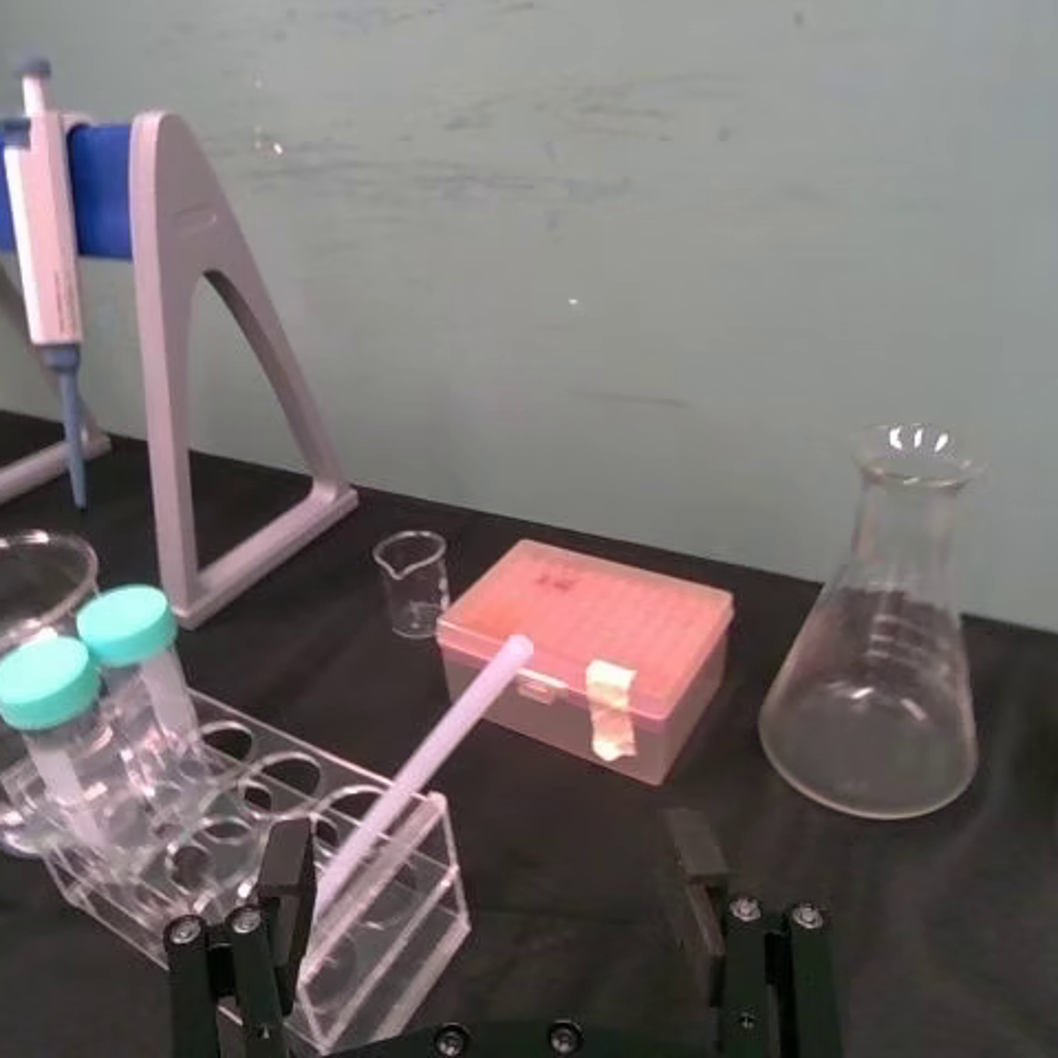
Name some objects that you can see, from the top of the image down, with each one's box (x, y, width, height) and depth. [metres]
glass erlenmeyer flask: [758, 423, 223, 395]; 0.341 m
small glass beaker: [373, 529, 77, 110]; 0.493 m
pink pipette tip box: [436, 540, 296, 245]; 0.373 m
clear tube with teal cap: [77, 584, 124, 185]; 0.314 m
clear plastic tube rack: [7, 692, 462, 362]; 0.328 m

